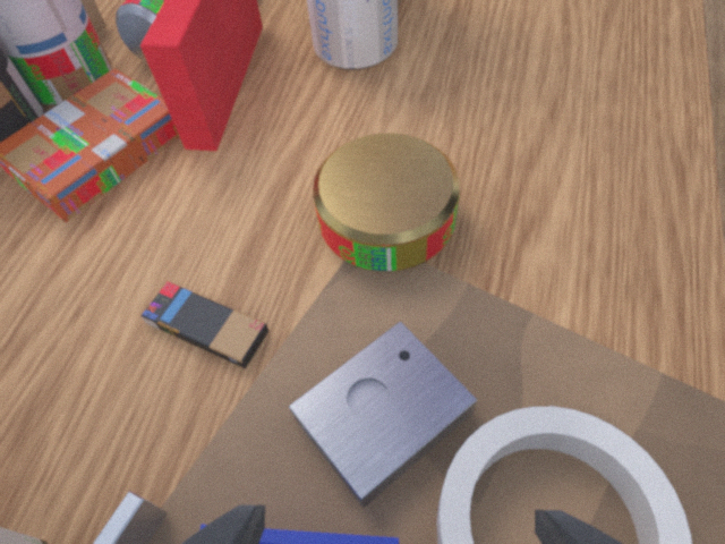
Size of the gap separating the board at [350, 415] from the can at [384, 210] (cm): 4.0 centimeters
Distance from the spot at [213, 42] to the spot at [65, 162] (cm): 12.3 centimeters
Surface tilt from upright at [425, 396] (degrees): 90°
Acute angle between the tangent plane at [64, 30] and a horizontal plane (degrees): 90°
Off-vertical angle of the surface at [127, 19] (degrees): 1°
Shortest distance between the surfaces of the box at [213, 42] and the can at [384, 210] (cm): 9.0 centimeters
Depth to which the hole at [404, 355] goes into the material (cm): 0.9 centimeters
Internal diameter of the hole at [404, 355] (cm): 0.6 centimeters
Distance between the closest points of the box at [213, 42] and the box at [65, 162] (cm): 0.4 centimeters
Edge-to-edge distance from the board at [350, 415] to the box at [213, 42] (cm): 19.0 centimeters
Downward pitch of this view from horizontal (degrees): 57°
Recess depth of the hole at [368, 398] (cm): 0.3 centimeters
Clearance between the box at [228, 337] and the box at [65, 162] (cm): 9.5 centimeters
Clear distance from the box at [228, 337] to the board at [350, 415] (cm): 3.9 centimeters
